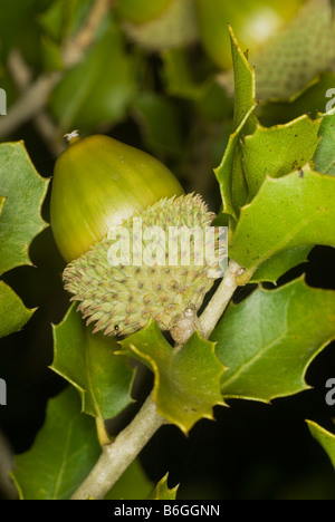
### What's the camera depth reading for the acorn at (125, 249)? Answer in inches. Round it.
5 inches.

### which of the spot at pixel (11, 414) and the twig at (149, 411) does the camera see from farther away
The spot at pixel (11, 414) is deeper.

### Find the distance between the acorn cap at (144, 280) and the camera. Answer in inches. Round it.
About 5 inches.

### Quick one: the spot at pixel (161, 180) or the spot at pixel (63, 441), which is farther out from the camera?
The spot at pixel (63, 441).

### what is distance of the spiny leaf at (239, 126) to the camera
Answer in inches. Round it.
It's 5 inches away.

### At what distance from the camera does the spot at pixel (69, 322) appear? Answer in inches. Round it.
I'd say 5 inches.

